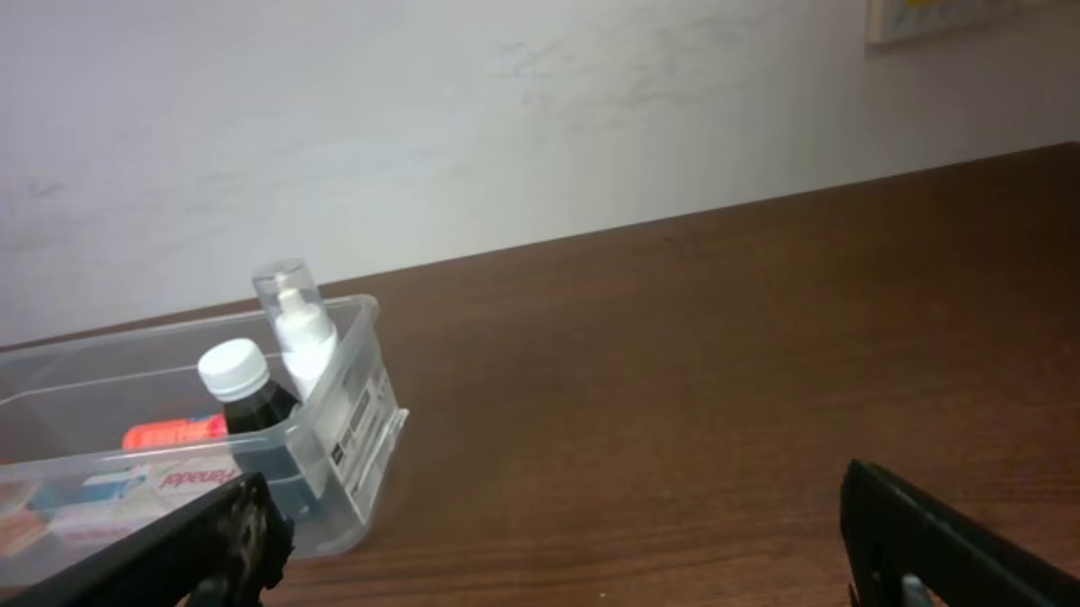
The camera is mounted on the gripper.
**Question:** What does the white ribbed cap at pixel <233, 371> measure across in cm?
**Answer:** 3.1 centimetres

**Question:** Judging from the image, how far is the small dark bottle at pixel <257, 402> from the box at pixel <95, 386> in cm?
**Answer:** 15.8 centimetres

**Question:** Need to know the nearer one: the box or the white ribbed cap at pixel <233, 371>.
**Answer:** the white ribbed cap

